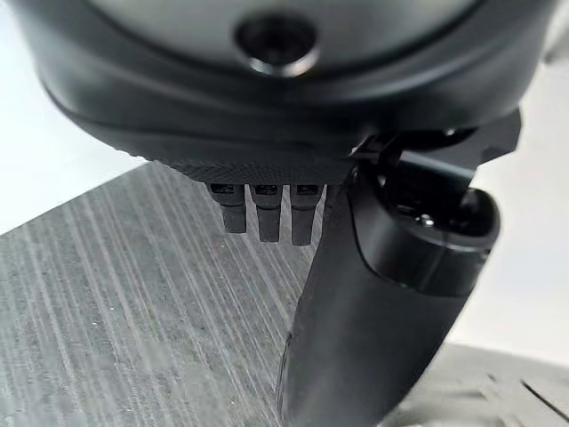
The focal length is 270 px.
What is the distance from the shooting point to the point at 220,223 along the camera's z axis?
56.3 centimetres

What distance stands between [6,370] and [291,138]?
763mm

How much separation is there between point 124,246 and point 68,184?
0.167 meters

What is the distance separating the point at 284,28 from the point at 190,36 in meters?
0.016

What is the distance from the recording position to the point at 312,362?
3.27 inches

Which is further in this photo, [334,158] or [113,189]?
[113,189]

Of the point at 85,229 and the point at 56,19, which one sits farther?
the point at 85,229

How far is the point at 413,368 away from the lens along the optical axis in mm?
70

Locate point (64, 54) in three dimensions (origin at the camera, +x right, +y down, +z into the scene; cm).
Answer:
(-4.3, -3.1, 4.9)

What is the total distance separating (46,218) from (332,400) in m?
0.711

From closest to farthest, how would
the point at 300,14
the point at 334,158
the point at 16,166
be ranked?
the point at 300,14 → the point at 334,158 → the point at 16,166

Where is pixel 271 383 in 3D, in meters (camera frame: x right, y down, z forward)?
(-0.048, 0.305, 0.516)

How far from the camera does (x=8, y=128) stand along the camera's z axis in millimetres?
409

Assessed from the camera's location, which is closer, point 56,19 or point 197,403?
point 56,19

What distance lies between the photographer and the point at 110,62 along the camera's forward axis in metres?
0.049

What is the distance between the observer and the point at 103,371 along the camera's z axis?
0.512m

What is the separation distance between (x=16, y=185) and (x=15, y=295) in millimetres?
219

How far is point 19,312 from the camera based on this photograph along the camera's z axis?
520mm

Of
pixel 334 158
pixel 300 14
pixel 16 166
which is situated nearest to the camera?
pixel 300 14

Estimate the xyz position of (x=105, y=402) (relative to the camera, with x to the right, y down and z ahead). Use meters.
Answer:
(-0.363, 0.338, 0.509)

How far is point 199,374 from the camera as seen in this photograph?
0.520 meters

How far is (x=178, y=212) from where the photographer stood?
564 millimetres
